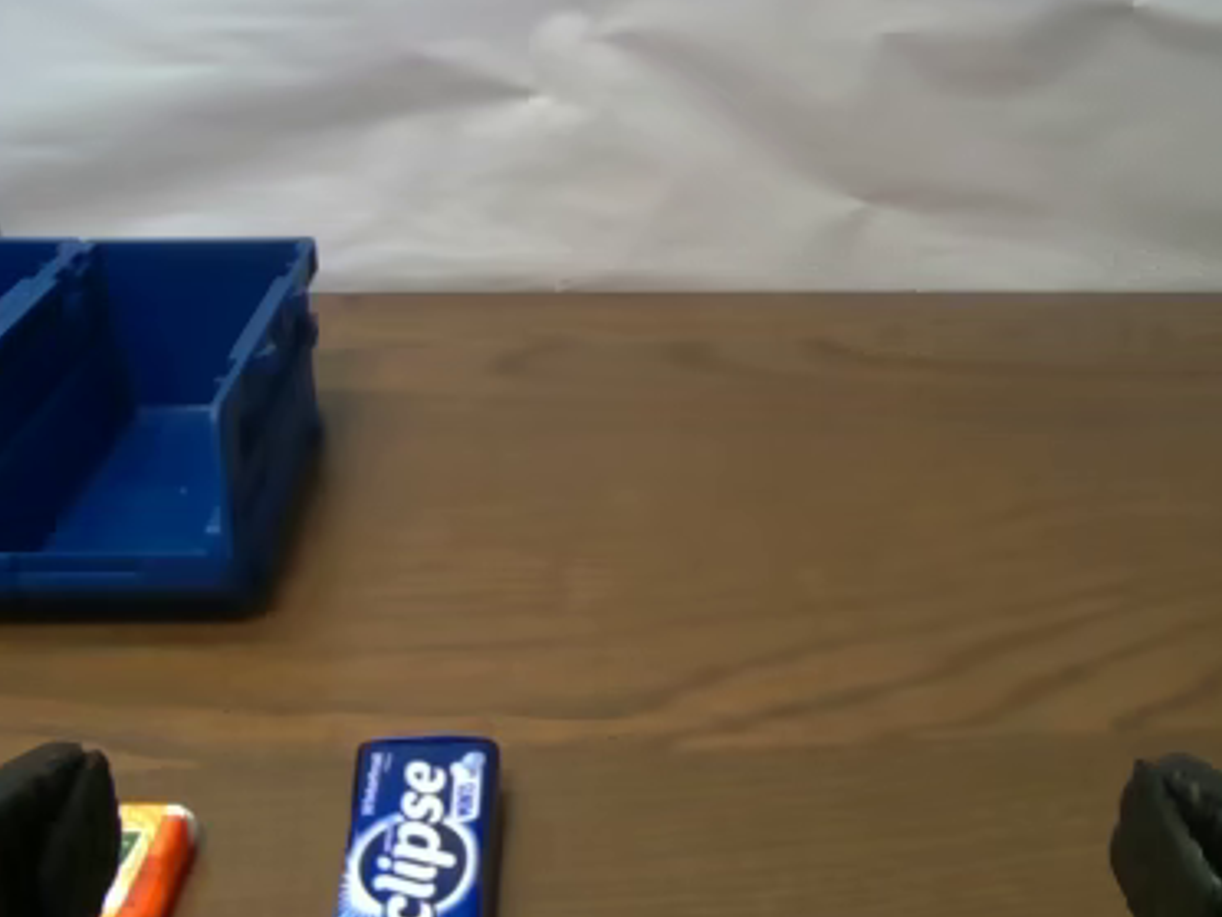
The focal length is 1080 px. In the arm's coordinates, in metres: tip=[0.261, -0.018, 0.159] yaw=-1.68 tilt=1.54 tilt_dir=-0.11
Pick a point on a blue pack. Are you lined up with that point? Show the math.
Blue pack: pixel (418, 869)
Spot straight below the gripper: below the picture
Offset right in the picture ≈ -0.049 m
Offset up in the picture ≈ 0.098 m
Picture right, in the arm's axes = (cos(yaw), sin(yaw)) = (cos(-1.68), sin(-1.68)) = (-0.109, -0.994)
Picture up, in the arm's axes = (-sin(yaw), cos(yaw)) = (0.994, -0.109)
Move = offset right · picture right + offset up · picture up = -0.049 · (-0.109, -0.994) + 0.098 · (0.994, -0.109) = (0.103, 0.038) m
Goal = tip + move = (0.261, -0.018) + (0.103, 0.038) = (0.364, 0.020) m
Length of the move = √(0.103² + 0.038²) = 0.110 m
Lined up (within 0.02 m)? 0.110 ≥ 0.02, so no
